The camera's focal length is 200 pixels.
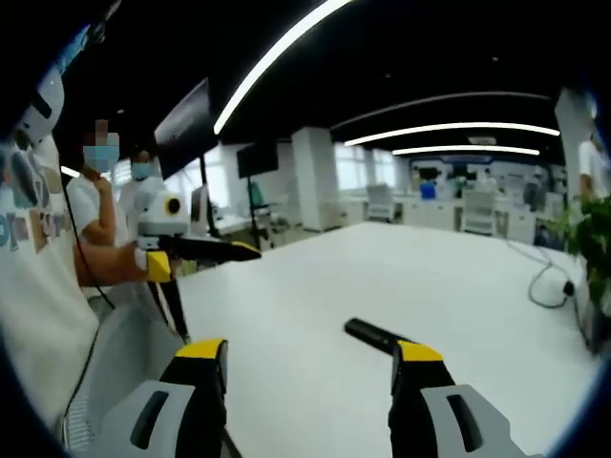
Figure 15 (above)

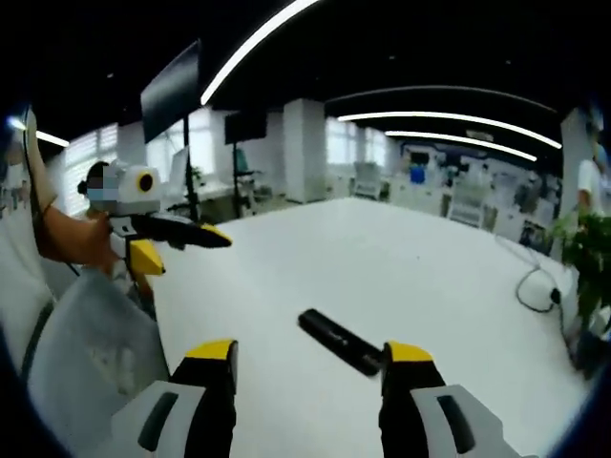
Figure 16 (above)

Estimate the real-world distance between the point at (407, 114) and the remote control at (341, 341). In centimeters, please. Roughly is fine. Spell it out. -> five hundred ten centimetres
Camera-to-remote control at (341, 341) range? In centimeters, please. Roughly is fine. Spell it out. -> twenty-five centimetres
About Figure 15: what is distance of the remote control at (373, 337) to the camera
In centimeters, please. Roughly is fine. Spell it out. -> thirty centimetres
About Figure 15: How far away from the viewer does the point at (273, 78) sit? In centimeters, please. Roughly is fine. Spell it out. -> two hundred twenty-two centimetres
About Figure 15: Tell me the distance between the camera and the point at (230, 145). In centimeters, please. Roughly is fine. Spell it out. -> three hundred seventy-nine centimetres
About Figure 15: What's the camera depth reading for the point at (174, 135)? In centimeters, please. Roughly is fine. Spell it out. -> seventy-six centimetres
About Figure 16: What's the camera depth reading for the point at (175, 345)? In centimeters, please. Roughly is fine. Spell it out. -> twenty-four centimetres
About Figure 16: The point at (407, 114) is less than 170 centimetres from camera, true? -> no
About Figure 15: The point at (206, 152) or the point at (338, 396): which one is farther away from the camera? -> the point at (206, 152)
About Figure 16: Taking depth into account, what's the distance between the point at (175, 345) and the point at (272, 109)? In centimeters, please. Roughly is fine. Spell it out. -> four hundred eighty centimetres
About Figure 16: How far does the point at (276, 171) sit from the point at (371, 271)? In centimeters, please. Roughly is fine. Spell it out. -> four hundred twenty-one centimetres
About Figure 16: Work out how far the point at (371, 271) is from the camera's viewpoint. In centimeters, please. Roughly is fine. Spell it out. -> forty-five centimetres
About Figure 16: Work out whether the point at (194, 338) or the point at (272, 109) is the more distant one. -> the point at (272, 109)
